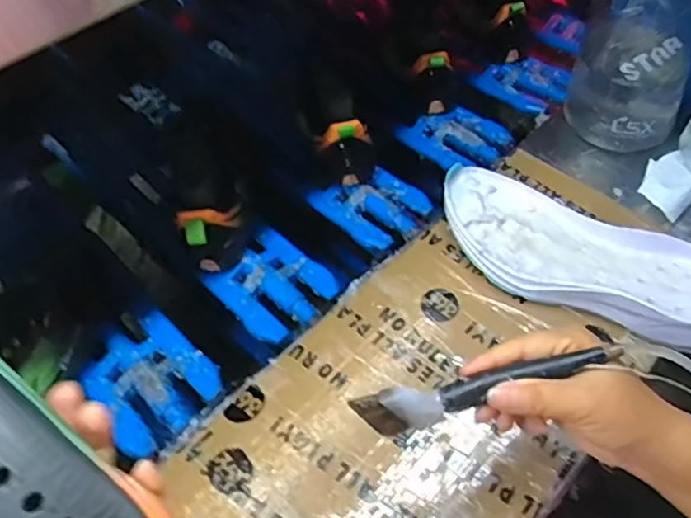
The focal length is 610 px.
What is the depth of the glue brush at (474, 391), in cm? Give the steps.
Edge pixels: (364, 420), (614, 346)
Actual size parallel to the image plane ≈ 15.5 cm
Size in the image = √((614 − 364)² + (420 − 346)²) = 261 px
Depth = focal length × actual size / size in the image = 610 × 15.5 / 261 = 36.2 cm
